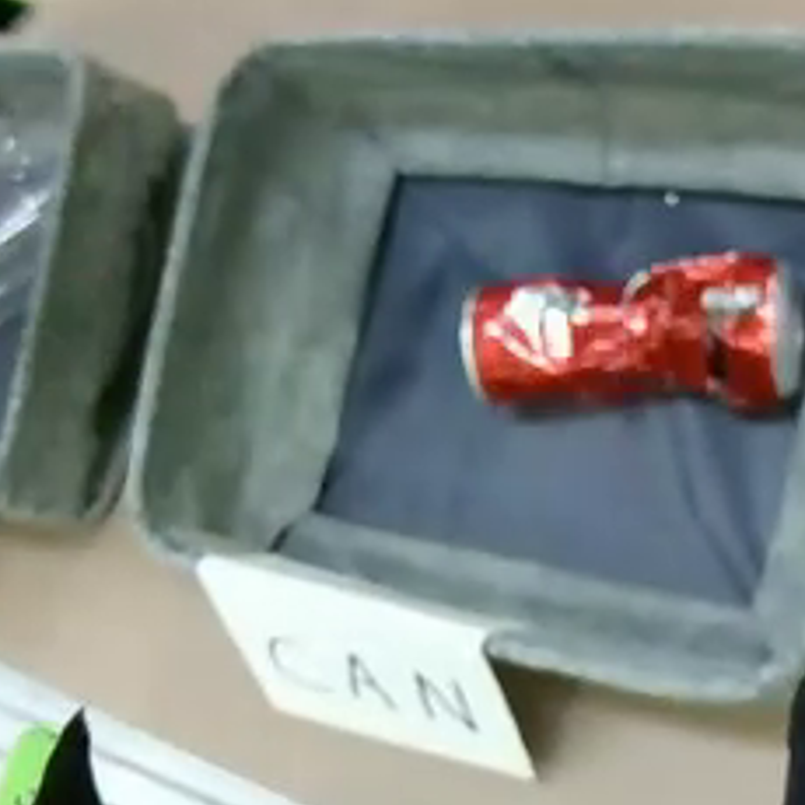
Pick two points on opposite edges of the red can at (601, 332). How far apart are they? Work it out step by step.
Physical size ~ 13.0 cm
Edge pixels: (463, 332), (803, 332)
Size in pixels = 803 - 463 = 340 px
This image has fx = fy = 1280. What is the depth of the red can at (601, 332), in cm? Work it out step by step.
Depth = focal length * physical size / size in pixels = 1280 * 13.0 / 340 = 48.9 cm
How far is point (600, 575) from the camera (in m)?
0.499
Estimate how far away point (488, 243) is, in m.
0.558
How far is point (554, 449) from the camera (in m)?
0.522
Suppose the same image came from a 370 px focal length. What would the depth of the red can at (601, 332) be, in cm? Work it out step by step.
Depth = focal length * physical size / size in pixels = 370 * 13.0 / 340 = 14.1 cm
